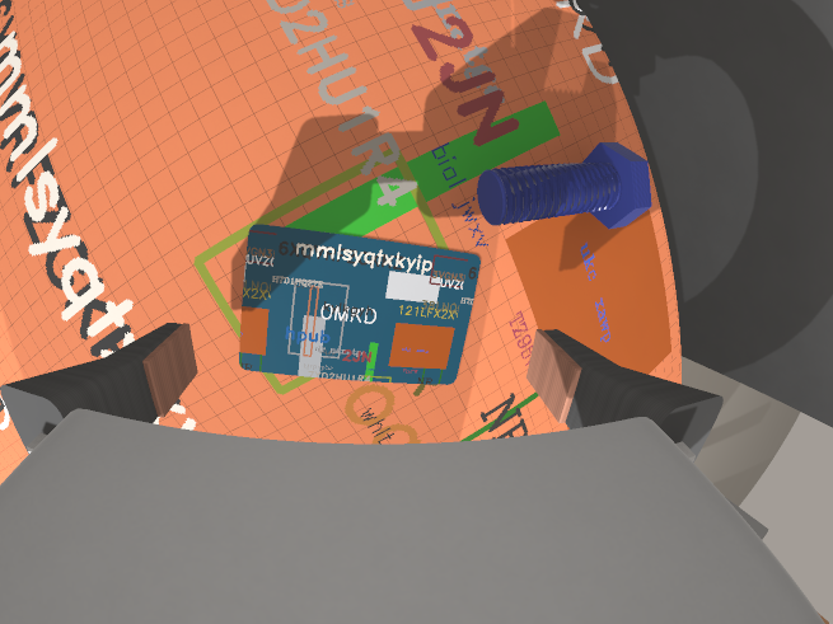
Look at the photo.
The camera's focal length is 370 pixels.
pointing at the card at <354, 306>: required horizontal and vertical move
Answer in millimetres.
left 3 and up 5
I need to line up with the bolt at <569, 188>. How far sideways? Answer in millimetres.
right 72
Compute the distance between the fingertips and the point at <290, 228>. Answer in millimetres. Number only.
50
